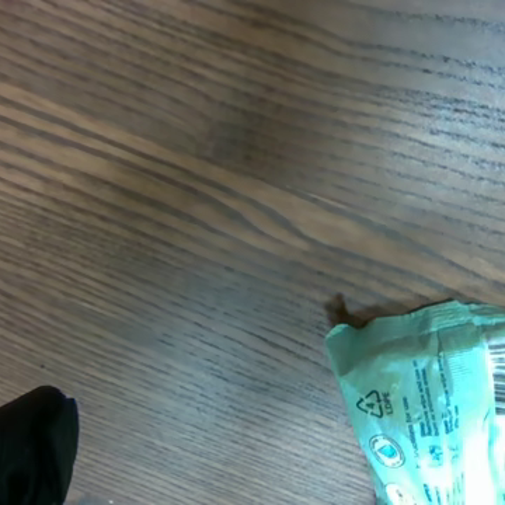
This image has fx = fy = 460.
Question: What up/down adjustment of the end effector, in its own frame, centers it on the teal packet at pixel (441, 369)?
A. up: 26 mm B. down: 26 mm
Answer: B.

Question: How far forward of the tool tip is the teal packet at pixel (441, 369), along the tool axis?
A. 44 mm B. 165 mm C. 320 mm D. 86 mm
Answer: A.

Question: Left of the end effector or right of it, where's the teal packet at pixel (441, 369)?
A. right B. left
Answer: A.

